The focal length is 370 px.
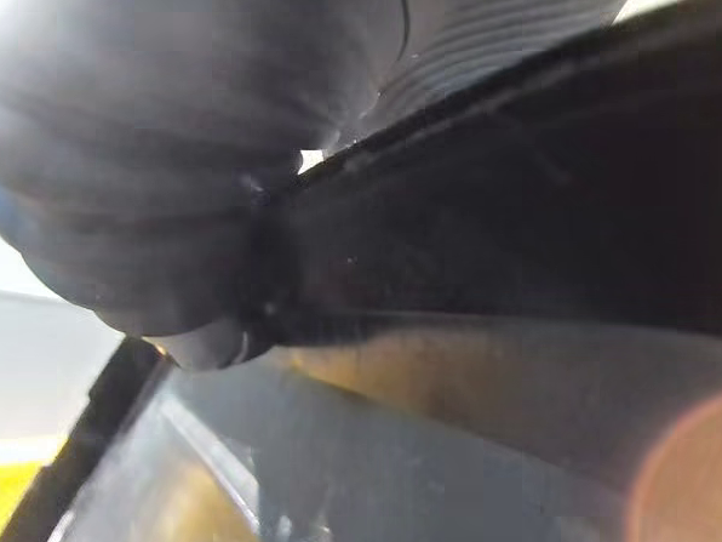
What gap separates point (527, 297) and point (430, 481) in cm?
2.9

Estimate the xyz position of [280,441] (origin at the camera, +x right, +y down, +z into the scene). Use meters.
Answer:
(-0.017, 0.037, 0.077)

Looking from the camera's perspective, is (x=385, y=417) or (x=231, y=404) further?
(x=231, y=404)

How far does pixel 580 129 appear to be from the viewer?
0.042 meters

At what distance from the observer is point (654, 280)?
1.64 inches

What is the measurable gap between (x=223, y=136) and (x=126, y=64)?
0.54 inches

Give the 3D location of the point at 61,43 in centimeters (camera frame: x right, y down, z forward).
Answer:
(-2.5, -1.9, 3.1)

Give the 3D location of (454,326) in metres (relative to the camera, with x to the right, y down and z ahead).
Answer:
(0.014, 0.008, 0.054)

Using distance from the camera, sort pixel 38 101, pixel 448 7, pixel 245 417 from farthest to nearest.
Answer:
1. pixel 245 417
2. pixel 448 7
3. pixel 38 101

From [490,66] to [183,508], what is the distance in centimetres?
12.5

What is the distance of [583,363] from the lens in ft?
0.146

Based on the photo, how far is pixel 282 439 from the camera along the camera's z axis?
7.7 cm

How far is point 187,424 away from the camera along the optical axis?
0.106 metres

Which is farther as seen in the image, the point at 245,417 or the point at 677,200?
the point at 245,417

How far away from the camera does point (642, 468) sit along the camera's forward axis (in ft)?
0.126

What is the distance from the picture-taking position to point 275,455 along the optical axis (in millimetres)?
77

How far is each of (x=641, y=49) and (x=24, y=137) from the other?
0.060 metres

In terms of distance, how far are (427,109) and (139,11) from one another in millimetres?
34

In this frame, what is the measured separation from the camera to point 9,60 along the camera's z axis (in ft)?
0.101

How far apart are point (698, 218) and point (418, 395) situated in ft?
0.133

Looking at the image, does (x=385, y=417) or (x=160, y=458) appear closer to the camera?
(x=385, y=417)

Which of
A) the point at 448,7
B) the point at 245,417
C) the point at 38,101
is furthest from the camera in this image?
the point at 245,417

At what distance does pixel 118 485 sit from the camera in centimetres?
13.0
